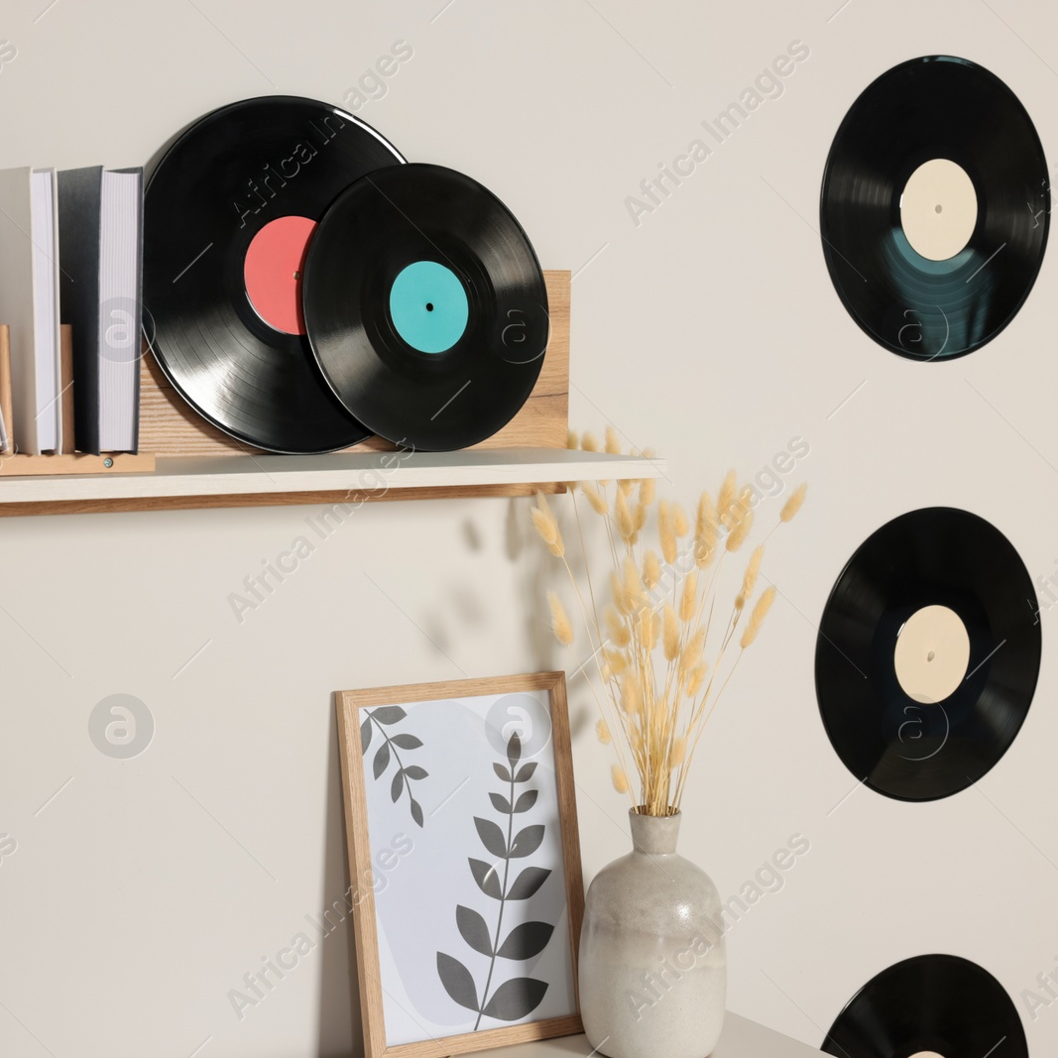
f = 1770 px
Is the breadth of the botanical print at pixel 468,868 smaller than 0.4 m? yes
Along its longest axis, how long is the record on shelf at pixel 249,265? 0.30 m
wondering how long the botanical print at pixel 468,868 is 0.31 m
